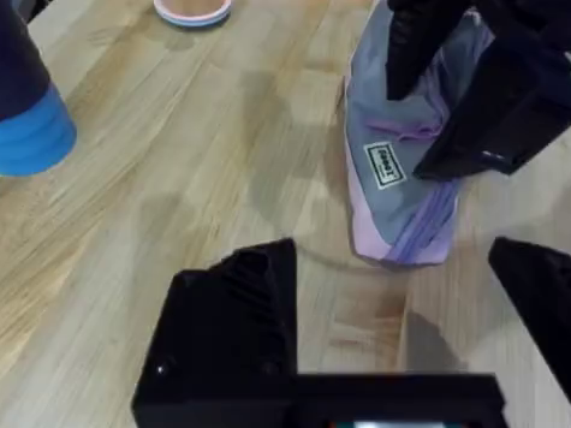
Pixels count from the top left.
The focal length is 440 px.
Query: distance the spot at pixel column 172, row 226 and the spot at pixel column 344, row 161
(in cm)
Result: 15.1
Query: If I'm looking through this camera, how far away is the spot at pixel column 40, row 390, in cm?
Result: 26.3
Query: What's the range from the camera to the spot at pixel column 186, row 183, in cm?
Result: 35.0
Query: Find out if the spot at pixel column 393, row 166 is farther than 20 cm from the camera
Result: Yes
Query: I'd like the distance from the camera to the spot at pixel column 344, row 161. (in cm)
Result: 37.1
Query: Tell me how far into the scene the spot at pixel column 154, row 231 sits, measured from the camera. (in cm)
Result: 32.5
